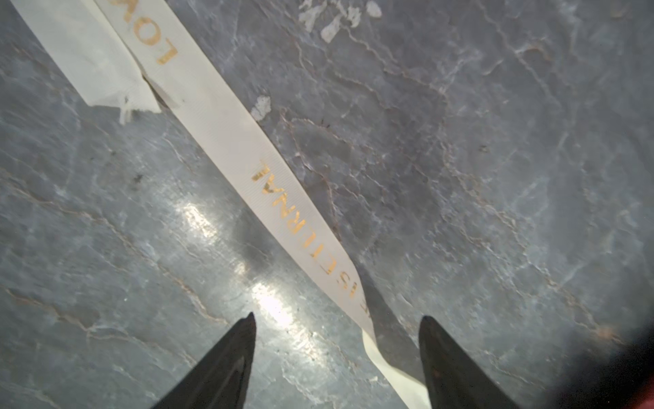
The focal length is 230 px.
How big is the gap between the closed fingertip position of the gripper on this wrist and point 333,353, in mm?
55

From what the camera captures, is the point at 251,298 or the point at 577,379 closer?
the point at 251,298

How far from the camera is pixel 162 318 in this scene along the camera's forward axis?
0.119 meters

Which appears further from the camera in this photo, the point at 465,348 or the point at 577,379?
the point at 577,379

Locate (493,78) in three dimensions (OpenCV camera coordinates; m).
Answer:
(0.083, -0.059, 0.118)

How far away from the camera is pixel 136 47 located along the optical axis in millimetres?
94

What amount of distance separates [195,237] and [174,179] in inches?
1.09

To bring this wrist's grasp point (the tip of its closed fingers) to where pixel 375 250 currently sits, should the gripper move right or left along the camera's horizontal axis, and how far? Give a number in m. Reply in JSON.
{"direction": "right", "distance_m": 0.025}

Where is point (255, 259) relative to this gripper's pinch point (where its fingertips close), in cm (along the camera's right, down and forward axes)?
(-3.9, -2.2, 2.5)

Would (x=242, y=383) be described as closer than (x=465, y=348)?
Yes

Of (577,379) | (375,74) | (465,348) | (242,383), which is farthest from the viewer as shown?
(577,379)

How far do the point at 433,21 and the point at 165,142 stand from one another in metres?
0.134

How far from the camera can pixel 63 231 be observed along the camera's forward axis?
0.105m

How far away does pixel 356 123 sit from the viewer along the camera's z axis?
0.113 metres

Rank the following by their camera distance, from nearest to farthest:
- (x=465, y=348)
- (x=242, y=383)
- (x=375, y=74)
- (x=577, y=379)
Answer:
1. (x=242, y=383)
2. (x=375, y=74)
3. (x=465, y=348)
4. (x=577, y=379)

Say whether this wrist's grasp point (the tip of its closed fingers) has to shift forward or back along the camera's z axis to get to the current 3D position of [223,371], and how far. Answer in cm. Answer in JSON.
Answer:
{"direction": "back", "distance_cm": 2.5}

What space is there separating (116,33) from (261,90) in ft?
0.192

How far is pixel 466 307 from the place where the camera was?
145mm

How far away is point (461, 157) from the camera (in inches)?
4.88

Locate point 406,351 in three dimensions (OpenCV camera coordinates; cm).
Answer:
(4.7, 8.9, 14.5)

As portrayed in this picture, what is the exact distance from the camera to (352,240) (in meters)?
0.125

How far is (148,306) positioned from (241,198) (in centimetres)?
7.1

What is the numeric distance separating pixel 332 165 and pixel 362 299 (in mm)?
74

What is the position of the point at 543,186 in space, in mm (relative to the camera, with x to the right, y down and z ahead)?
(125, -8, 135)

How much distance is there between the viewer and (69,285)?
0.359ft

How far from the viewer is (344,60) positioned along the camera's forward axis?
0.106 m

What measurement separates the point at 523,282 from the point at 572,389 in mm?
109
